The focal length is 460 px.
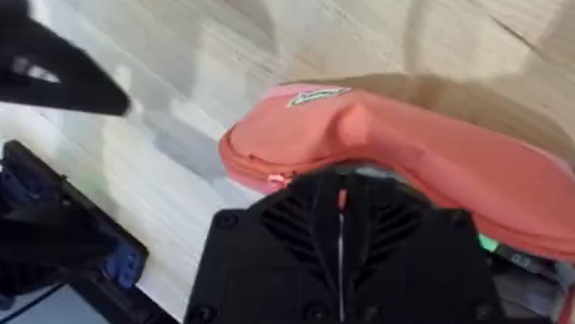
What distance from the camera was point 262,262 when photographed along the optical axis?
0.440 feet

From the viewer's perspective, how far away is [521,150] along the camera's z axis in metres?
0.231

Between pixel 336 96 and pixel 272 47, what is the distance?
0.091 meters

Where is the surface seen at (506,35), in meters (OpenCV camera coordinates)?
(0.122, -0.070, 0.244)

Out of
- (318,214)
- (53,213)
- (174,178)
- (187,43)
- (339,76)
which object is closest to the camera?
(318,214)

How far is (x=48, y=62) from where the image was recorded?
0.215 m

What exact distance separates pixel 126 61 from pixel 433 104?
26.1 centimetres

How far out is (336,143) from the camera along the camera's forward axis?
0.243 meters

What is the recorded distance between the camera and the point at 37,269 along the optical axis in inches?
11.28

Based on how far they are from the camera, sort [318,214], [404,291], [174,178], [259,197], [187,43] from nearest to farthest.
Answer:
[404,291], [318,214], [187,43], [259,197], [174,178]

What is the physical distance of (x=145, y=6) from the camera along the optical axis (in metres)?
0.369

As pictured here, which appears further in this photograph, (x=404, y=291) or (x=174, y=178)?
(x=174, y=178)

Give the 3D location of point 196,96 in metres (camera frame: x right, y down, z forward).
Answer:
(-0.073, -0.053, 0.381)

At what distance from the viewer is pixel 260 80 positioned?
1.123 ft

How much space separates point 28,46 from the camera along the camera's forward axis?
8.33 inches

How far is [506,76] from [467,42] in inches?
1.17

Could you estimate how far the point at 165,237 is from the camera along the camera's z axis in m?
0.483

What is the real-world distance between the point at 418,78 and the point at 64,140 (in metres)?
0.378

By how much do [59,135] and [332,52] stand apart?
32.9 centimetres

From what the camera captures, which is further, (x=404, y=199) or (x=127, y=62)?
(x=127, y=62)

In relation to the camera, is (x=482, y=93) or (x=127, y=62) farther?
(x=127, y=62)

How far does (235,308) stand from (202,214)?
1.070 feet

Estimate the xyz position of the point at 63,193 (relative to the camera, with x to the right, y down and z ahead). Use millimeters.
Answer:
(-234, 33, 518)
